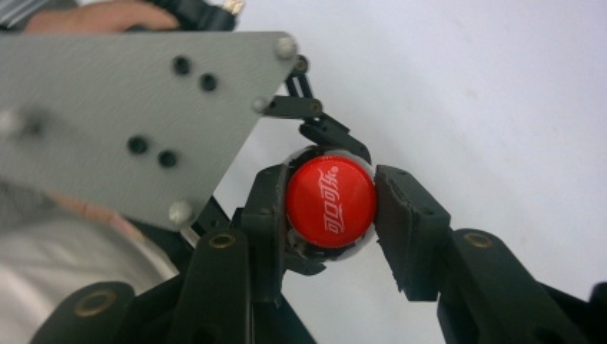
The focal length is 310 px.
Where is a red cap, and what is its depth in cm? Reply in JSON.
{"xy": [329, 201], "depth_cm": 10.1}
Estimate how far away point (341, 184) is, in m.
0.10
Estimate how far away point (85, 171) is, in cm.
9.4
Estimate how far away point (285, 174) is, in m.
0.11
